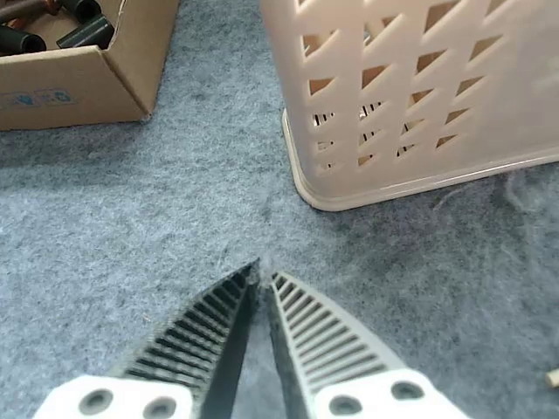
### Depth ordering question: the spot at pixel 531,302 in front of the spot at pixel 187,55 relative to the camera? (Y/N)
Y

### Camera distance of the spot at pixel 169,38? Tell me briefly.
10.0 inches or so.

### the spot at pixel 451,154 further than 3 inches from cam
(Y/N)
Y

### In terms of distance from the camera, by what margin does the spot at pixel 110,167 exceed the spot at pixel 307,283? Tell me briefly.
Close to 1.9 inches.

